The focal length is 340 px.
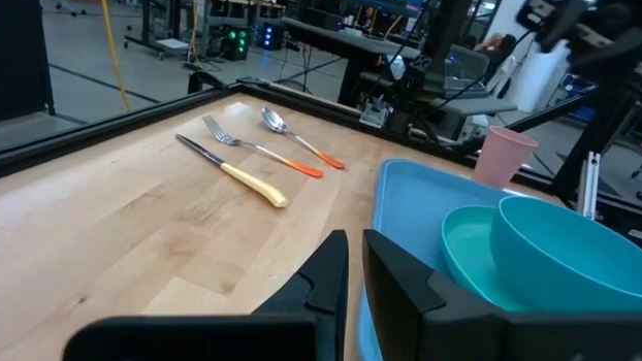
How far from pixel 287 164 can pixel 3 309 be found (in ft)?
1.192

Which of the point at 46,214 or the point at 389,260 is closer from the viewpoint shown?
the point at 389,260

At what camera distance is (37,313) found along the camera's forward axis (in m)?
0.229

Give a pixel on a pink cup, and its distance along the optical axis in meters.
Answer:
(504,152), 0.632 meters

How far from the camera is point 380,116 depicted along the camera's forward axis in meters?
0.818

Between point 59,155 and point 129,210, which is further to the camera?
point 59,155

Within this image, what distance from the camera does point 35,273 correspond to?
25.4 centimetres

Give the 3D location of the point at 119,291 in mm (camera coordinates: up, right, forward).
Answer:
(-87, -159, 260)

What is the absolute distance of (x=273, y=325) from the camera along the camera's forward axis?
1.38 inches

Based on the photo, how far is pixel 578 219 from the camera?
1.320ft

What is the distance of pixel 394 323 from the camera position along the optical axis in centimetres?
7.4

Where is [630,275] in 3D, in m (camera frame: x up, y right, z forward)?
(-0.102, 0.330, 0.353)

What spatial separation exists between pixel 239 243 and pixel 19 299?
0.563ft

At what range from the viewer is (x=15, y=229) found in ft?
0.934

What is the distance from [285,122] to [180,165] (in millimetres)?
295

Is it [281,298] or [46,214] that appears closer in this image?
[281,298]

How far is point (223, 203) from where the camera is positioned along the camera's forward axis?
39.5cm

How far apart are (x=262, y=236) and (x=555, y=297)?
0.295m
